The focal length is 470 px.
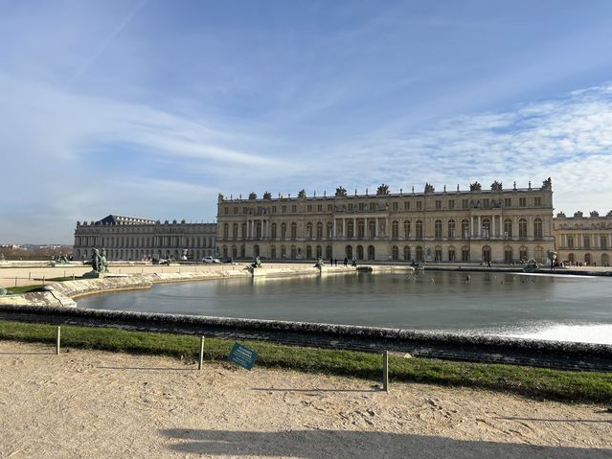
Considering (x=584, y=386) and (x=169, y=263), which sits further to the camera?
(x=169, y=263)

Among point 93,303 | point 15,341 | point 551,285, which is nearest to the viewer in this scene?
point 15,341

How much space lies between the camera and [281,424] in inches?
209

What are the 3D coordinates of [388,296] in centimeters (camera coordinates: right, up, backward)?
(409, -334, -2313)

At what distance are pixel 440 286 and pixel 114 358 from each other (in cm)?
2510

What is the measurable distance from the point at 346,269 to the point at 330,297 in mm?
32683

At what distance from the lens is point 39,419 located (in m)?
5.32

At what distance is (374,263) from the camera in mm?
74510

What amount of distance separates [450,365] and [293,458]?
4.19 m

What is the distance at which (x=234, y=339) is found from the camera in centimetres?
1047

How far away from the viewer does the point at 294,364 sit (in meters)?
7.96

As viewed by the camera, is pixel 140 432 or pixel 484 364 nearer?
pixel 140 432

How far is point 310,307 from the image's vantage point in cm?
1817

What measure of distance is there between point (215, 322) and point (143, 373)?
364cm

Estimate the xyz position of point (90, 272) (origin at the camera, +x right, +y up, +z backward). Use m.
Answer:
(-12.00, -2.41, -25.91)

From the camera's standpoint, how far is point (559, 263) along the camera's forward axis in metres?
71.4

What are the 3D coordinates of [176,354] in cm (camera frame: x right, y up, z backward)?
(-245, -236, -880)

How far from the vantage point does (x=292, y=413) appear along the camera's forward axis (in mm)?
5667

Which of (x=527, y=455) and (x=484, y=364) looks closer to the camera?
(x=527, y=455)

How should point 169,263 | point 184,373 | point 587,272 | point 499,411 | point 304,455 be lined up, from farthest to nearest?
1. point 169,263
2. point 587,272
3. point 184,373
4. point 499,411
5. point 304,455

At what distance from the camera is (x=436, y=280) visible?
39.0 m

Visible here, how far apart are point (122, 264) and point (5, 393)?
44142 mm

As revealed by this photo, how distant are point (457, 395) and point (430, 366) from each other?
1.21 metres
